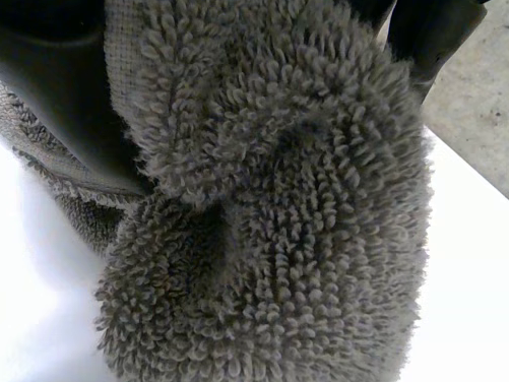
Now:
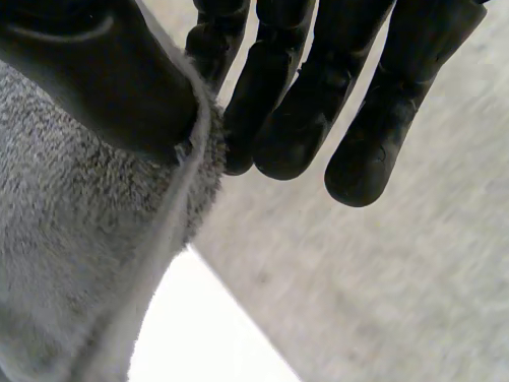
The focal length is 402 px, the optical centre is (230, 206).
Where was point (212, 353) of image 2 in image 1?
[449, 196]
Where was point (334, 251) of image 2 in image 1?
out of view
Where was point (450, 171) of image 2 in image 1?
out of view
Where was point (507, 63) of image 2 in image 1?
out of view
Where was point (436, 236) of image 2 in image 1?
out of view
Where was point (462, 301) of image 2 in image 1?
out of view
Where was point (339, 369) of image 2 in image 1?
out of view
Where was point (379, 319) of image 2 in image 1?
out of view
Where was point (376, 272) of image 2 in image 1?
out of view
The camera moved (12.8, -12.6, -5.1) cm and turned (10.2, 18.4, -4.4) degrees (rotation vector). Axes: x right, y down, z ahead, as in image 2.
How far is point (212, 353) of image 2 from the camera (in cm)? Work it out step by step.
In image 1: (449, 196)
Lens distortion: small
Without the rotation = (449, 196) rotated by (-10.2, -18.4, 4.4) degrees = (301, 276)
Shift in x = 301 − 212 = 89 px
Pixels from centre = 301 − 230 = 71 px
Depth = (focal length × move right − pixels from centre × move ahead) ÷ shift = (402 × 12.8 − 71 × (-5.1)) ÷ 89 = (5145.6 − (-362.1)) ÷ 89 = 5507.7 ÷ 89 = 61.9 cm
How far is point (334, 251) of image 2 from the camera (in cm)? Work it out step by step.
In image 1: out of view, so can't triangulate
Estimated depth ≈ 68.3 cm
